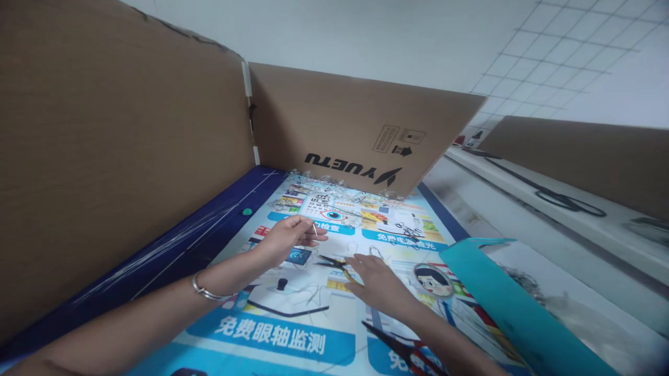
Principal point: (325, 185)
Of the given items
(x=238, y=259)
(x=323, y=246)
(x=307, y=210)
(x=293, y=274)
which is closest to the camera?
(x=238, y=259)

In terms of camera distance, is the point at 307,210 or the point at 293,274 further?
the point at 307,210

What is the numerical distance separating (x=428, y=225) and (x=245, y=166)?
2.370ft

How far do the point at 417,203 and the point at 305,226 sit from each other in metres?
0.552

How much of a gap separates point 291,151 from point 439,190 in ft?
2.626

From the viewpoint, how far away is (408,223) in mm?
535

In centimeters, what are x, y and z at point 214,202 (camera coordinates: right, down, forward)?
(-32.4, 6.5, 48.4)

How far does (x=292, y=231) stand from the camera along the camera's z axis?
27.2 cm

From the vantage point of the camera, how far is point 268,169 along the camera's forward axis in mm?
734

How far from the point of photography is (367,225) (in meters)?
0.494

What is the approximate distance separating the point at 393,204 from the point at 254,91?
694mm

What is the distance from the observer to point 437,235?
0.506 m

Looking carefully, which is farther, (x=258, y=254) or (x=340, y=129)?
(x=340, y=129)

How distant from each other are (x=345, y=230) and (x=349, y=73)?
0.879 m

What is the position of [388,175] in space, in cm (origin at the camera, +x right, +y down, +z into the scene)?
(23.5, -5.4, 60.0)

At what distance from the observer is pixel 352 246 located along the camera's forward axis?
0.414 metres

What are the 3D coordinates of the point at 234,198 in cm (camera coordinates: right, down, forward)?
(-27.9, 5.2, 51.5)

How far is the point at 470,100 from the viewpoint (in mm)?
412

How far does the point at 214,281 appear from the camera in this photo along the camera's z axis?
0.214 m

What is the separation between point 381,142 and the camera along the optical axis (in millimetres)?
531

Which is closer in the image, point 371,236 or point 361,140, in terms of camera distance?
point 371,236

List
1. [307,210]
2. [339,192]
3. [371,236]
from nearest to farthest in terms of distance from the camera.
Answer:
[371,236]
[307,210]
[339,192]

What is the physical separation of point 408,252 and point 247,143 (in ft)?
2.368
